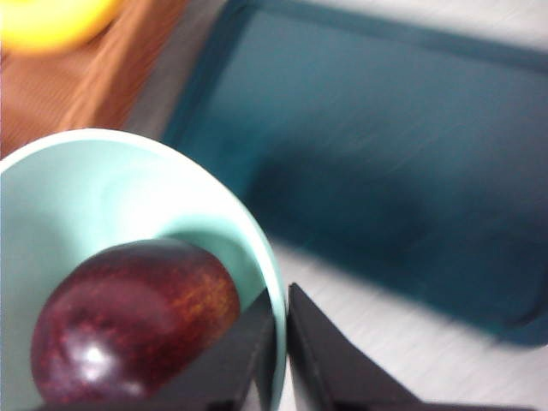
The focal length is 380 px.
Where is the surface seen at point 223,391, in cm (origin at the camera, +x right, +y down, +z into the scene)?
(-1.0, 3.3, 6.9)

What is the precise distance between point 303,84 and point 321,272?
0.126 metres

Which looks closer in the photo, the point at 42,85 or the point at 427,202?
the point at 427,202

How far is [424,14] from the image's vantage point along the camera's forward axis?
246mm

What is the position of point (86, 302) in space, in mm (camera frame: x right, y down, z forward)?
(-53, 27, 106)

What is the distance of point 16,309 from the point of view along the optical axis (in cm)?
13.6

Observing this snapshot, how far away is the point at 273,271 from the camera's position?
0.096 m

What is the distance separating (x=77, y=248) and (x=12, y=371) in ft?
0.150

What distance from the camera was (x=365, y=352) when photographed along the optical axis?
22.1 cm

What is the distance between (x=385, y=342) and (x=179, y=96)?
8.51 inches

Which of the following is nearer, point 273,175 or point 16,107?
point 273,175

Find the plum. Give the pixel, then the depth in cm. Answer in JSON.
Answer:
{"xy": [133, 321], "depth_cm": 10.3}

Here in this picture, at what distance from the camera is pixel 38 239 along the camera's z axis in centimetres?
14.0

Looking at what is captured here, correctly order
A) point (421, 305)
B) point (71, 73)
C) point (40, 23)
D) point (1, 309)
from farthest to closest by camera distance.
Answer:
point (71, 73) → point (40, 23) → point (421, 305) → point (1, 309)

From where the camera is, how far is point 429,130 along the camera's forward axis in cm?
23.2

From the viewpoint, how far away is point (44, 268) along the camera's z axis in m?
0.144

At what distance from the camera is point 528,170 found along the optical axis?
21.3 centimetres

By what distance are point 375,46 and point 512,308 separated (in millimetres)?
175
